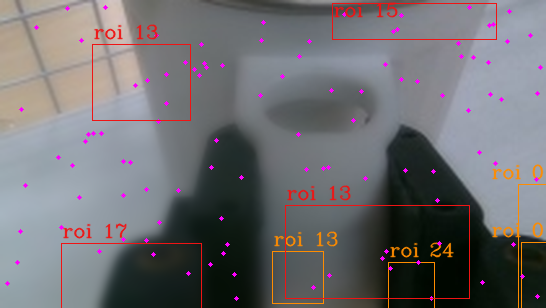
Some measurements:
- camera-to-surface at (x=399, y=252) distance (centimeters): 8.1
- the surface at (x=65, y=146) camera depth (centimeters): 20.9
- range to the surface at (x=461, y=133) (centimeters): 21.1
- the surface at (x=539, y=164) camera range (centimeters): 20.0
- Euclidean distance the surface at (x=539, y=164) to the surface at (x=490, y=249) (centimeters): 14.4
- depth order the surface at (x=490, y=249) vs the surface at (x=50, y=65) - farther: surface at (x=50, y=65)
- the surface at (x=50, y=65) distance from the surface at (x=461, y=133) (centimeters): 18.2
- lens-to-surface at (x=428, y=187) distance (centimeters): 7.9
